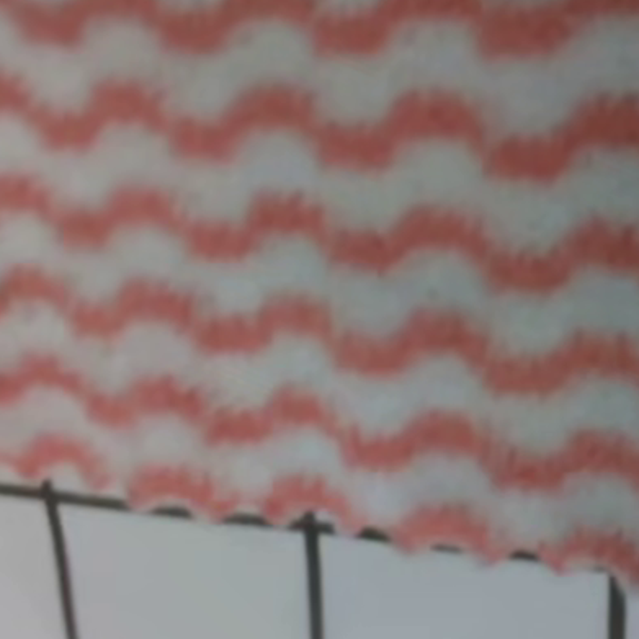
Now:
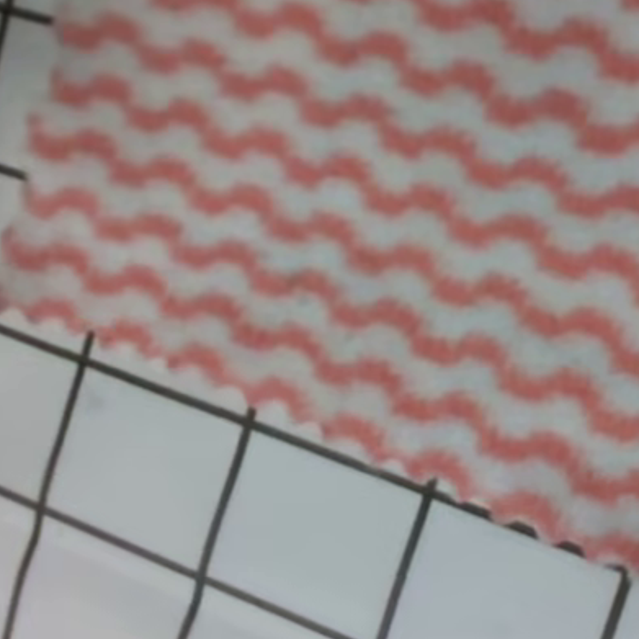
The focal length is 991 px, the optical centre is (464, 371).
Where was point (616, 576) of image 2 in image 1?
[603, 580]
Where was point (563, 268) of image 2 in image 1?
[358, 154]
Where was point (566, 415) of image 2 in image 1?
[447, 380]
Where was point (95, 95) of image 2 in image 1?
out of view
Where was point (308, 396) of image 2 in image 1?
[92, 449]
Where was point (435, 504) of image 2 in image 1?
[322, 541]
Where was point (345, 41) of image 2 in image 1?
out of view
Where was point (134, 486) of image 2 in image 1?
out of view
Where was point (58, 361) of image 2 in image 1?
out of view
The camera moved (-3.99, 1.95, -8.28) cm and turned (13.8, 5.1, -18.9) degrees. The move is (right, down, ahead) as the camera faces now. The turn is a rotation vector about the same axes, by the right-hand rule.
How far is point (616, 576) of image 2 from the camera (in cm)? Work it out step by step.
In image 1: (603, 580)
Lens distortion: small
Corrected for the turn = (603, 580) rotated by (-13.8, -5.1, 18.9) degrees = (401, 865)
Shift in y = 865 - 576 = 289 px
Pixels from centre = 865 - 371 = 494 px
Depth = (focal length * move down - pixels from centre * move ahead) / shift = (991 * 1.95 - 494 * (-8.28)) / 289 = (1932.45 - (-4090.32)) / 289 = 6022.77 / 289 = 20.8 cm
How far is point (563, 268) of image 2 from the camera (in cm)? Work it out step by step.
In image 1: (358, 154)
Lens distortion: small
Corrected for the turn = (358, 154) rotated by (-13.8, -5.1, 18.9) degrees = (309, 354)
Shift in x = 309 - 563 = -254 px
Pixels from centre = 309 - 464 = -155 px
Depth = (focal length * move right - pixels from centre * move ahead) / shift = (991 * (-3.99) - (-155) * (-8.28)) / (-254) = (-3954.09 - 1283.4) / (-254) = -5237.49 / (-254) = 20.6 cm
